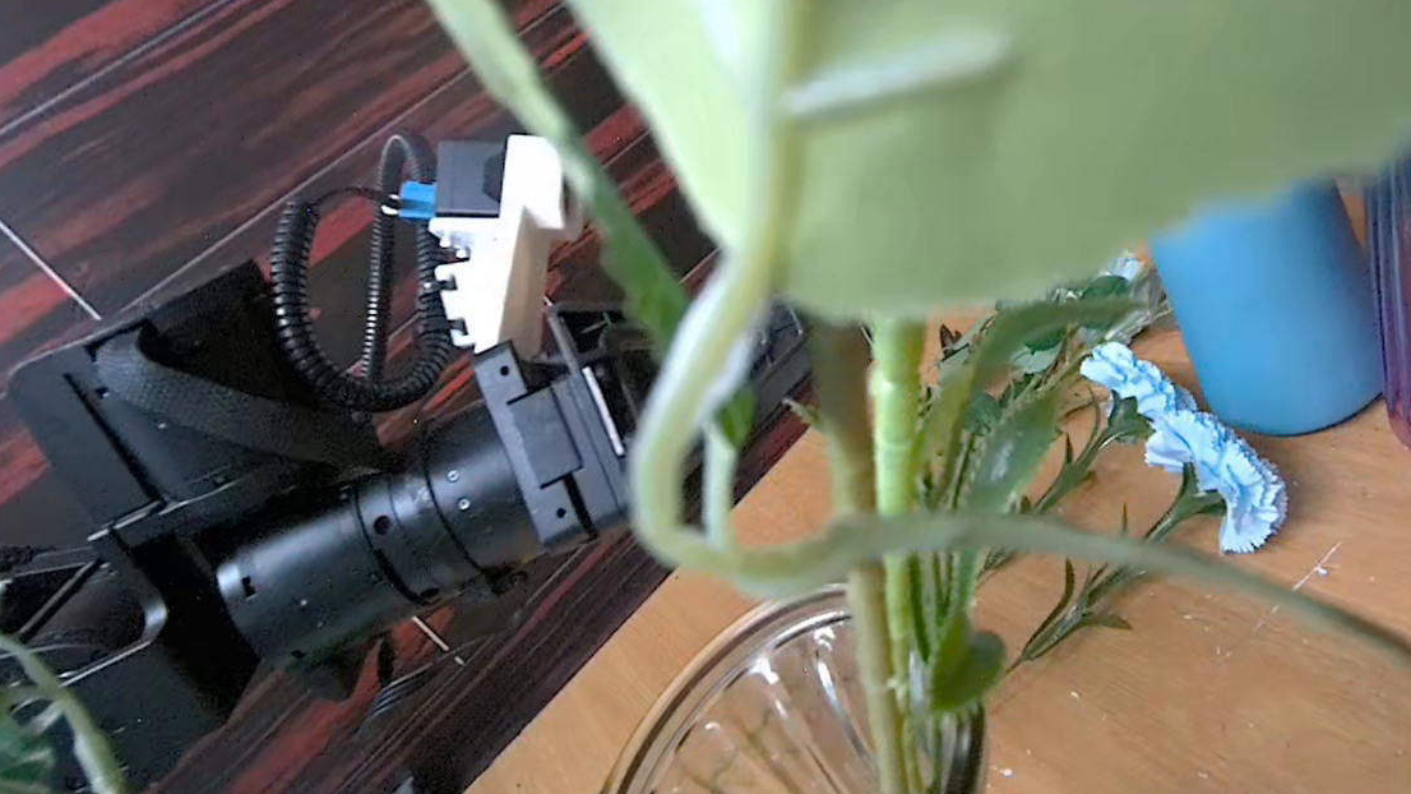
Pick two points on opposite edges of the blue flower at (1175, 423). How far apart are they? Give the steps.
Actual size ~ 13.9 cm
Edges: (1106, 343), (1271, 535)
Apparent size = sqrt((1271 - 1106)**2 + (535 - 343)**2) = 253 px
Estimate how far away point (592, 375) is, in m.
0.266
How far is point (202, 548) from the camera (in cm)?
27.3
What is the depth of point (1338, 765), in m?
0.324
